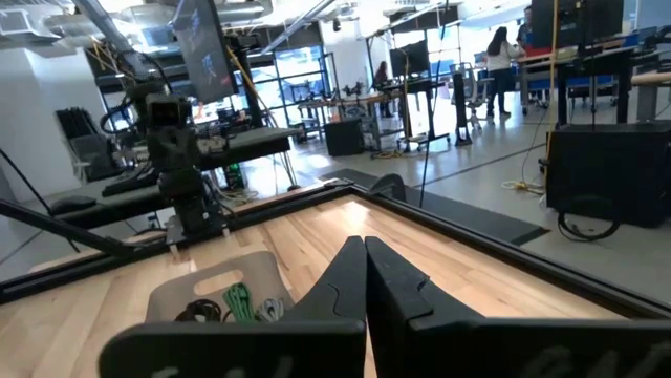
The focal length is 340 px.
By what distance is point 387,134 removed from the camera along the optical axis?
18.164 ft

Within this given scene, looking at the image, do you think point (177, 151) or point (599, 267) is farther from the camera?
point (599, 267)

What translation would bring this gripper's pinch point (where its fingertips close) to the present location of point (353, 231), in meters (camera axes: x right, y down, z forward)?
(0.029, 0.056, 0.523)

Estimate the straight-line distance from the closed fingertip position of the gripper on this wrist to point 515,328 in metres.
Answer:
0.074

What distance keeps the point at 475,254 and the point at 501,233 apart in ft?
6.666

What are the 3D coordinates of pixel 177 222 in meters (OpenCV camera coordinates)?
(-0.360, 0.072, 0.791)

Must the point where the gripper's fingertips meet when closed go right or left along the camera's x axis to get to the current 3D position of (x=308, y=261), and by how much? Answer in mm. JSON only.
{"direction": "left", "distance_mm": 49}

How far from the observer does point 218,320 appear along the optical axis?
0.373 m

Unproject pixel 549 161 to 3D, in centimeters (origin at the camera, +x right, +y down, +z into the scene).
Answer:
(150.0, -20.6, 233.0)

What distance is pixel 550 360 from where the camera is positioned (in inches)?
1.42

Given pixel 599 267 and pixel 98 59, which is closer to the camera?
pixel 599 267

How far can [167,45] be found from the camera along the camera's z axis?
5024 millimetres

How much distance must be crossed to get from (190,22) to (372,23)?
5.318 meters

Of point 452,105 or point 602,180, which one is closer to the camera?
point 602,180

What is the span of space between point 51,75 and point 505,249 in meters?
6.457

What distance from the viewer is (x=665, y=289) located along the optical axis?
1529 millimetres

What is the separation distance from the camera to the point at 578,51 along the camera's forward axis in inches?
104.74

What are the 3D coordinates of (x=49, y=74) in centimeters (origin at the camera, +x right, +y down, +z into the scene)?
(-410.1, -169.7, 490.0)

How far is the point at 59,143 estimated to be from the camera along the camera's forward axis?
16.517ft

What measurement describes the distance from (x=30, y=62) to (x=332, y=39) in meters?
4.441

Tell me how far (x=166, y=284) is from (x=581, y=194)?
102.55 inches

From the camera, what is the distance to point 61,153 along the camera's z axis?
5.051m

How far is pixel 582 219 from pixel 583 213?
48 mm

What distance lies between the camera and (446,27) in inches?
212.23

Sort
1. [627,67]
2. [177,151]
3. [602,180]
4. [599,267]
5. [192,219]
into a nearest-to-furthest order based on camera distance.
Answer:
[177,151], [192,219], [599,267], [602,180], [627,67]

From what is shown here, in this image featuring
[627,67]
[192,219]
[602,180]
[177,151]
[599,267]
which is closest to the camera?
[177,151]

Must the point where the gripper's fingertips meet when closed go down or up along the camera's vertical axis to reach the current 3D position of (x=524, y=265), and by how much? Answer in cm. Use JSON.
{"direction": "down", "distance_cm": 7.5}
